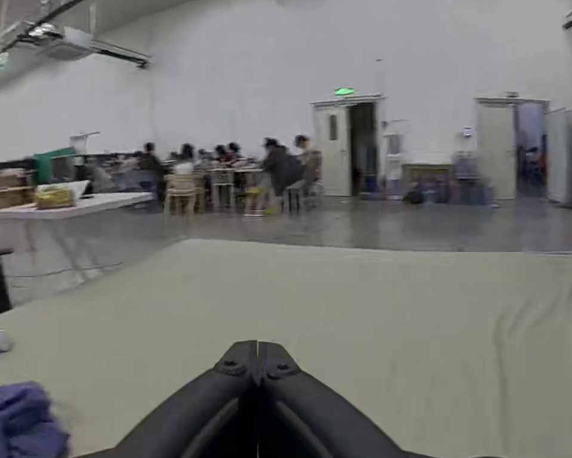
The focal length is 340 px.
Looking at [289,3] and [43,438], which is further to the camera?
[289,3]

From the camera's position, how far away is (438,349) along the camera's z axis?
620 mm

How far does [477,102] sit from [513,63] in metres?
1.288

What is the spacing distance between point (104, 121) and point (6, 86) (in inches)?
160.88

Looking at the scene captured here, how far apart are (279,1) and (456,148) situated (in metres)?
5.065

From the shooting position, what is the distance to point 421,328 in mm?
709

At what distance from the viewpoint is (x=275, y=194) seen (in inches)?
204.40

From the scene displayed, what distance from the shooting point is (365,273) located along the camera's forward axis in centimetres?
110.1

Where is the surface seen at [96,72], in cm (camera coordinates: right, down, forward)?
(-593.1, -489.4, 885.5)

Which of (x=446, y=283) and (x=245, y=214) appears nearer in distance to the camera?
(x=446, y=283)

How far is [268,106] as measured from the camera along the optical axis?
7543 mm

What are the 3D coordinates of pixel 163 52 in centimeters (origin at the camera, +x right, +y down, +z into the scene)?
(-328.8, -478.5, 804.2)

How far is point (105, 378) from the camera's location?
530 millimetres

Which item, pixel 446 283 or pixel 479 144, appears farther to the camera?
pixel 479 144

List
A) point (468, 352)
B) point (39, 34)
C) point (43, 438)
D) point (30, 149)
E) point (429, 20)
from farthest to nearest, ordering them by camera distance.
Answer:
point (30, 149)
point (429, 20)
point (39, 34)
point (468, 352)
point (43, 438)

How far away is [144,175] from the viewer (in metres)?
5.779

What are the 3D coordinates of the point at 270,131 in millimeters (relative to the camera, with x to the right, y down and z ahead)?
(-337, -2250, 7647)

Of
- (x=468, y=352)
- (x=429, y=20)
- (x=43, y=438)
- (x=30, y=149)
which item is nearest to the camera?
(x=43, y=438)

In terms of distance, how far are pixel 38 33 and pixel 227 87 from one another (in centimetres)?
456.8

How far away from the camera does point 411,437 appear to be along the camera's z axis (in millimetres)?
404

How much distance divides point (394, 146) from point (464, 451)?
695.3 cm

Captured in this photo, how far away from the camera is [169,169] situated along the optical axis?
236.73 inches

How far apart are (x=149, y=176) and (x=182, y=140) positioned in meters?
2.982
